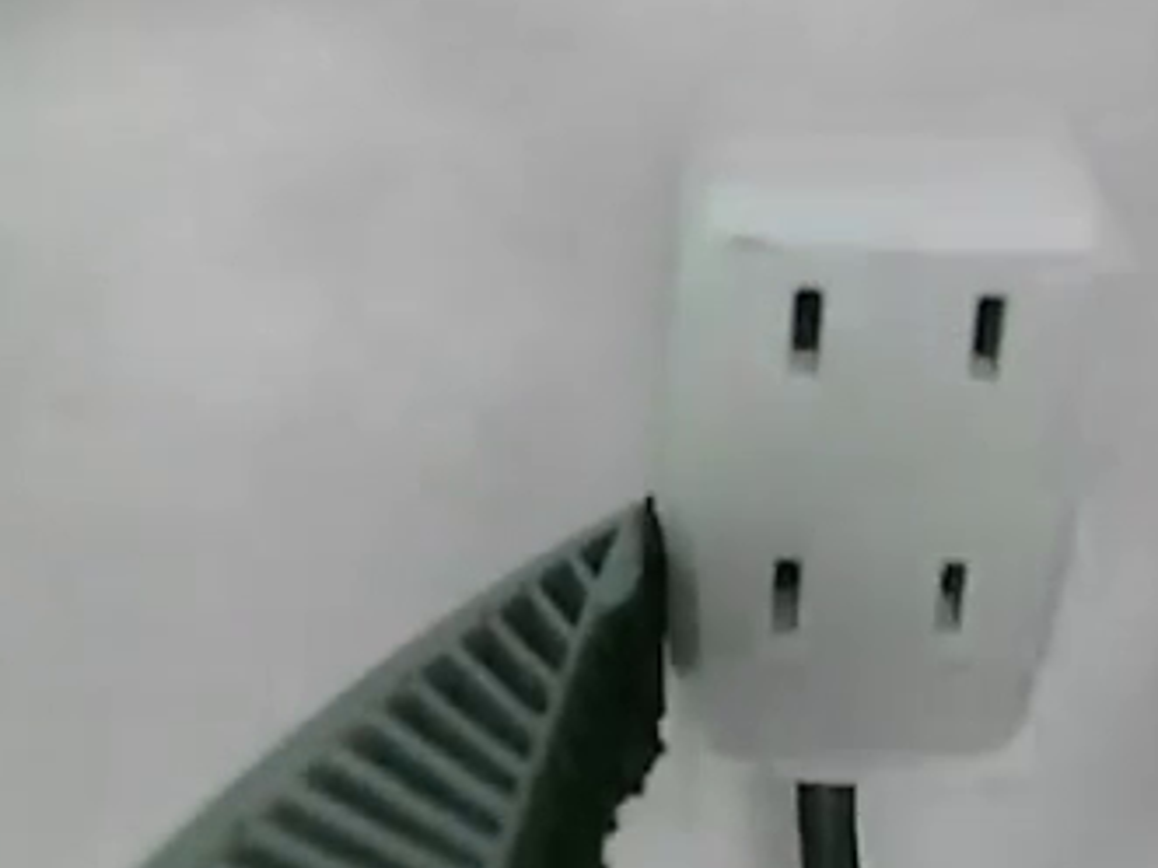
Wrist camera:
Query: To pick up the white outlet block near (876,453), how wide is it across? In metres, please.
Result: roughly 0.031 metres
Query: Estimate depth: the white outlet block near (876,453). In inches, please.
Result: roughly 4.5 inches
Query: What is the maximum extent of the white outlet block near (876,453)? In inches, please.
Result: roughly 2.0 inches
